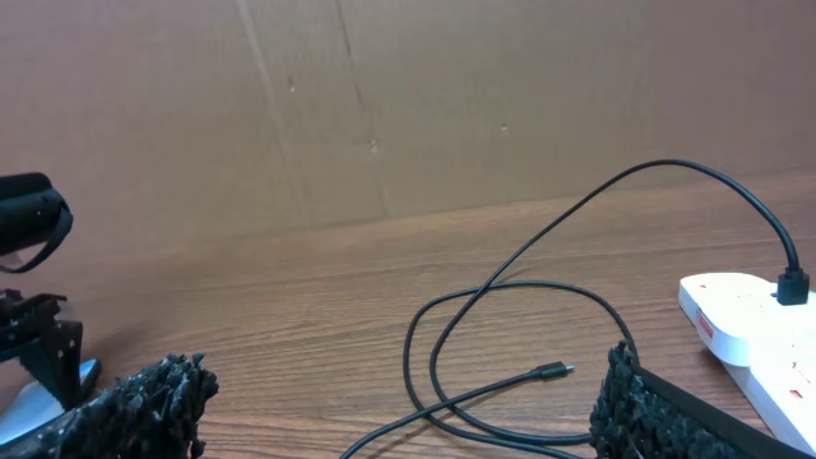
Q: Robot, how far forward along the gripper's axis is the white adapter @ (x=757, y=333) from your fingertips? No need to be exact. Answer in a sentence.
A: Moving straight along its axis, the tool tip reaches the level of the white adapter @ (x=757, y=333) after 13 centimetres.
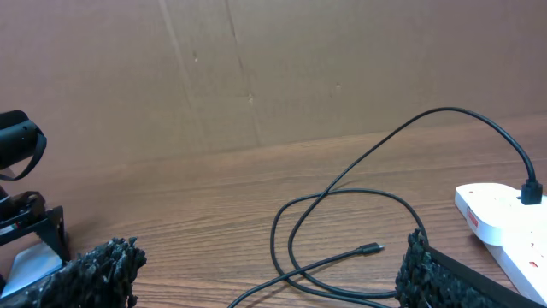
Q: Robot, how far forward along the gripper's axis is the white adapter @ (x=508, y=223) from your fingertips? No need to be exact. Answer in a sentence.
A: Moving straight along its axis, the tool tip reaches the level of the white adapter @ (x=508, y=223) after 13 centimetres.
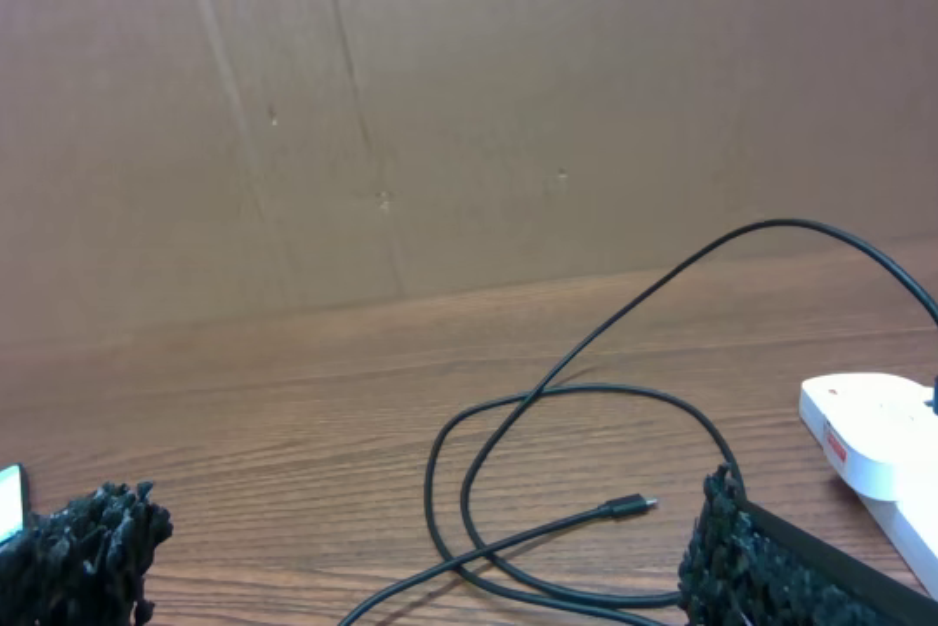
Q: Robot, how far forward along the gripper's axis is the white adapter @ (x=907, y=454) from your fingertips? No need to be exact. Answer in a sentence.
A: Moving straight along its axis, the tool tip reaches the level of the white adapter @ (x=907, y=454) after 13 centimetres.
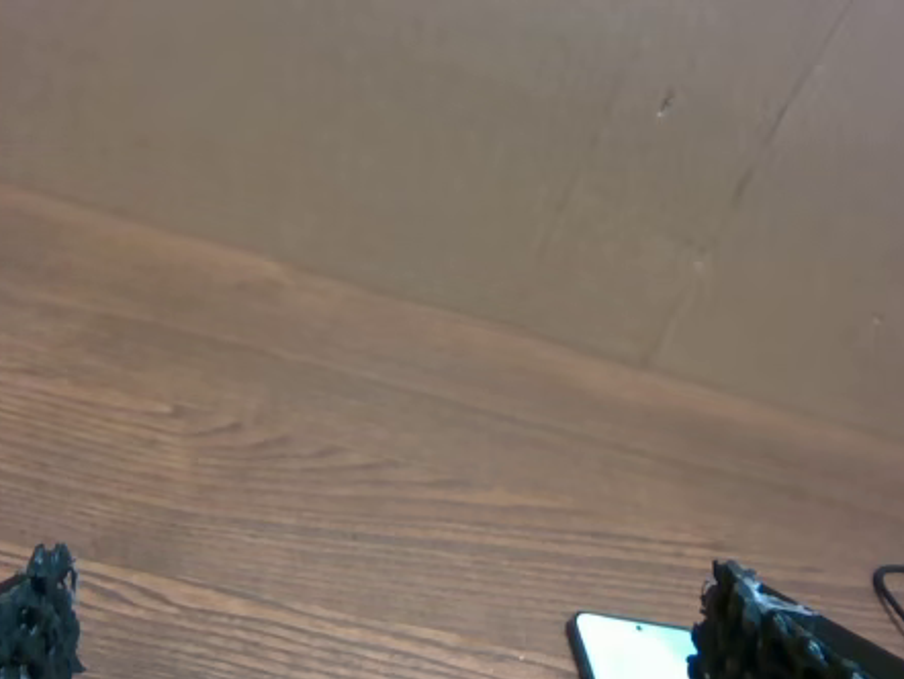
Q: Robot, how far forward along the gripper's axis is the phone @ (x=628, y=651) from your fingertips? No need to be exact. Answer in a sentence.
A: Moving straight along its axis, the tool tip reaches the level of the phone @ (x=628, y=651) after 16 centimetres.
